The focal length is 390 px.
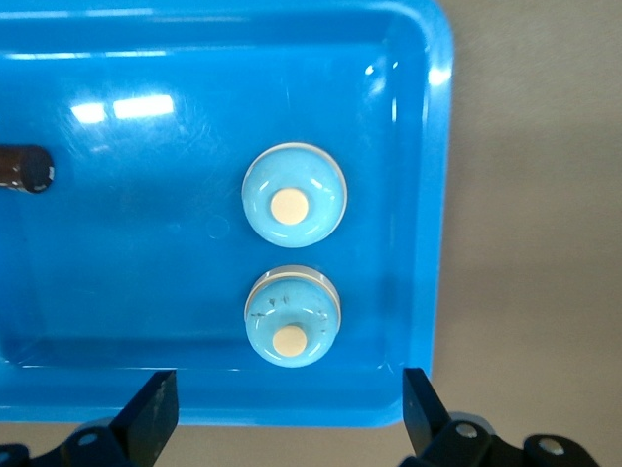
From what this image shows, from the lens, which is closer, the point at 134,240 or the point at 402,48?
the point at 402,48

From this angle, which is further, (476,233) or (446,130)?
(476,233)

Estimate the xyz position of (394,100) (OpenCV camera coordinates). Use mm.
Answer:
(49, -78, 226)

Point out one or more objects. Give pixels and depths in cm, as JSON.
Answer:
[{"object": "dark capacitor", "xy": [20, 167], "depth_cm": 22.4}]

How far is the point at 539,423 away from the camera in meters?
0.283

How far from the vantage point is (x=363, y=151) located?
0.235 metres

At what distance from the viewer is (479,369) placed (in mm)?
273

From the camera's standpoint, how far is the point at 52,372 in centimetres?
28.3

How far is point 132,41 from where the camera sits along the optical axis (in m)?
0.220

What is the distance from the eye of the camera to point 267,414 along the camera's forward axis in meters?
0.257

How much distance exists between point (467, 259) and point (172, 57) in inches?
8.80

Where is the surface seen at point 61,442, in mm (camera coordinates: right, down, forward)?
(-202, 169, 308)

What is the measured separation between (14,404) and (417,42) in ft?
1.140

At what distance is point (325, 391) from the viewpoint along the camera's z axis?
26.3 centimetres

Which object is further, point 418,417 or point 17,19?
point 17,19

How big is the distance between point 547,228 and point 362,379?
15.8 centimetres

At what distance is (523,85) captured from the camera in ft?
0.736

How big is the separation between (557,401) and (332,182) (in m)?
0.236
